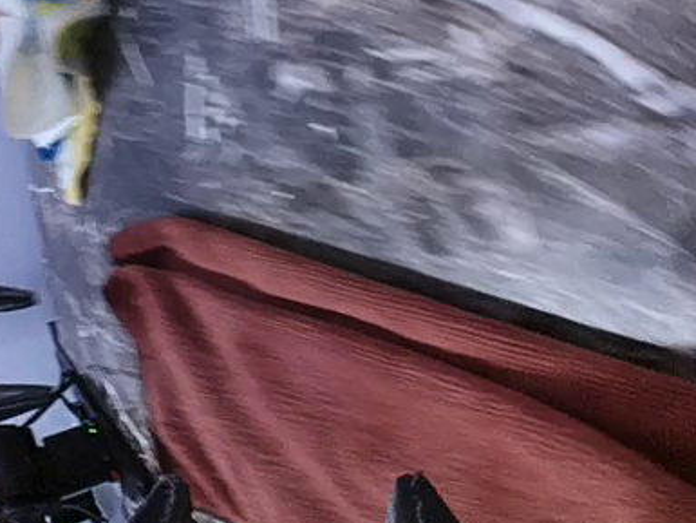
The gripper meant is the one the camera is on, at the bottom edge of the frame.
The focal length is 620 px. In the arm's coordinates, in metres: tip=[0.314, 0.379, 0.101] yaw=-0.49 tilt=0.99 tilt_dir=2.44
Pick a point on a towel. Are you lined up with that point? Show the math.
Towel: at (624, 491)
Going straight down, the gripper lands at: (573, 347)
Offset right in the image ≈ 0.025 m
Offset up in the image ≈ -0.032 m
Image right, in the arm's axes = (cos(yaw), sin(yaw)) = (cos(-0.49), sin(-0.49)) = (0.882, -0.471)
Image up, in the arm's axes = (-sin(yaw), cos(yaw)) = (0.471, 0.882)
Move = offset right * image right + offset up * image up = 0.025 * (0.882, -0.471) + (-0.032) * (0.471, 0.882) = (0.007, -0.040) m
New position = tip + move = (0.314, 0.379) + (0.007, -0.040) = (0.321, 0.339) m
Distance to move = sqrt(0.007^2 + (-0.040)^2) = 0.041 m
Lined up (within 0.02 m)? 0.041 >= 0.02, so no
